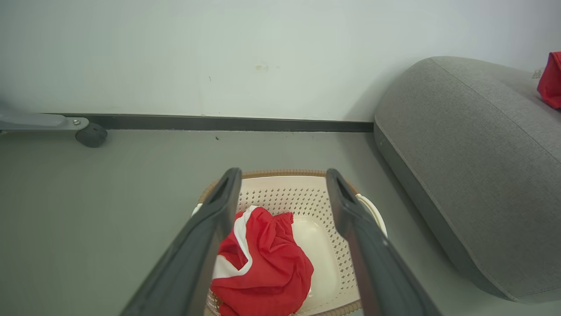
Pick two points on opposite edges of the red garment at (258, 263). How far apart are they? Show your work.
Real span ≈ 16.6 cm
Edges: (223, 257), (311, 274)
Span in pixels = √((311 - 223)² + (274 - 257)²) = 90 px
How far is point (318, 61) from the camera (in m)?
0.536
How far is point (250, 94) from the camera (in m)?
0.571
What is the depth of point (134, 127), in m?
0.564
